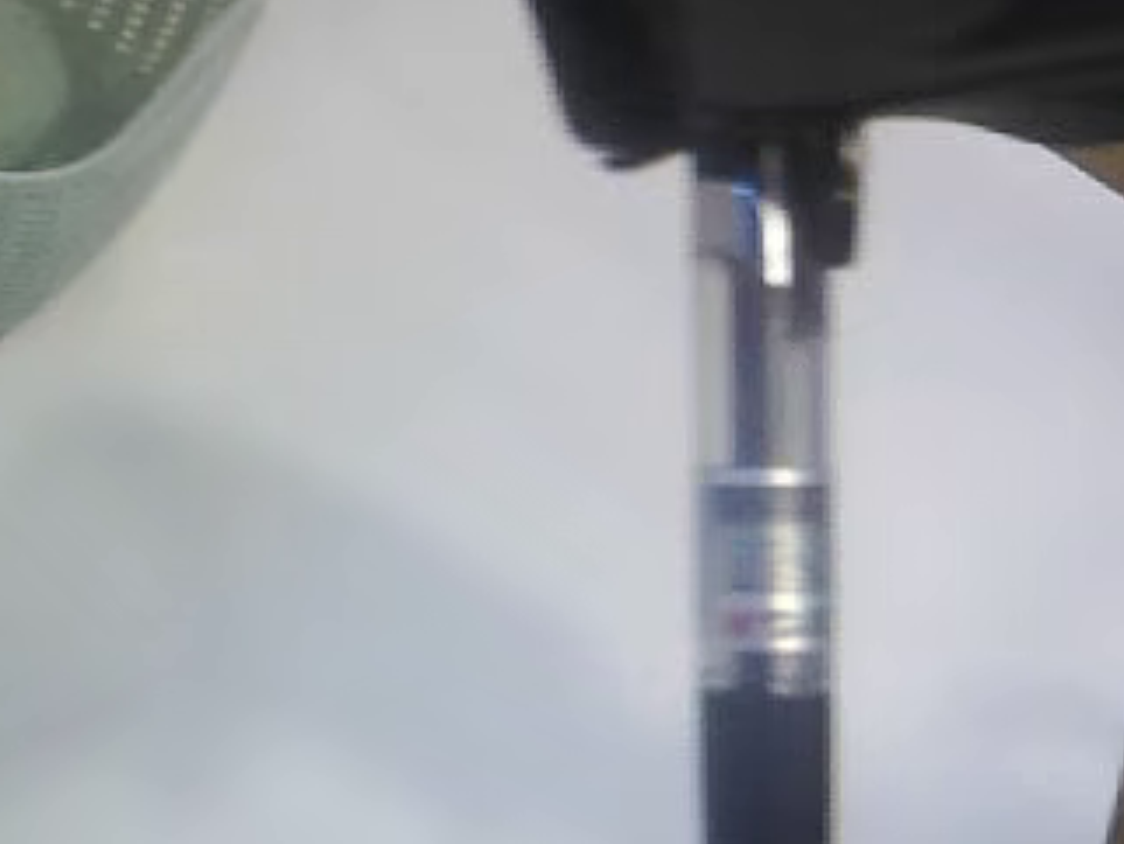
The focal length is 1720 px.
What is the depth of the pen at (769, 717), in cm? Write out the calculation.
Physical span ≈ 1.0 cm
Opposite edges: (702, 717), (828, 717)
Span in the image = 828 − 702 = 126 px
Depth = focal length × physical span / span in the image = 1720 × 1.0 / 126 = 13.7 cm
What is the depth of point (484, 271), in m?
0.557
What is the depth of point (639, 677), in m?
0.502
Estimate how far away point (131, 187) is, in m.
0.453
